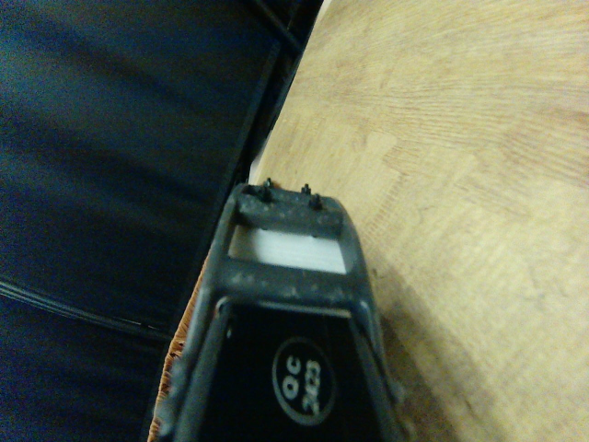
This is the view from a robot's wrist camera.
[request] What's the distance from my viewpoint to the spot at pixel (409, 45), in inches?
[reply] 8.8 in
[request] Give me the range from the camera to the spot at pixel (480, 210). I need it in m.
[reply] 0.124 m
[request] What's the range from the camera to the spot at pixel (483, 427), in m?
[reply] 0.094 m
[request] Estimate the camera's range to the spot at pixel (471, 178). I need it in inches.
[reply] 5.3 in
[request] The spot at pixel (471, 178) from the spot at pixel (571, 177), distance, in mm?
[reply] 38 mm
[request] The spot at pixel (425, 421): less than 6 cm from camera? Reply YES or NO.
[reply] NO
